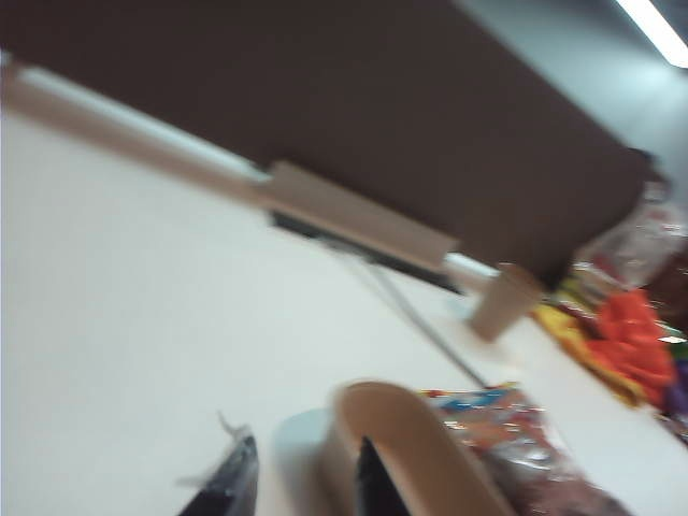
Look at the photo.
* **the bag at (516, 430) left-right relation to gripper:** right
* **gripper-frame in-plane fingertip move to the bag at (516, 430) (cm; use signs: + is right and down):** (13.1, 21.4)
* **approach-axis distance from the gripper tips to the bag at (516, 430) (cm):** 19.8
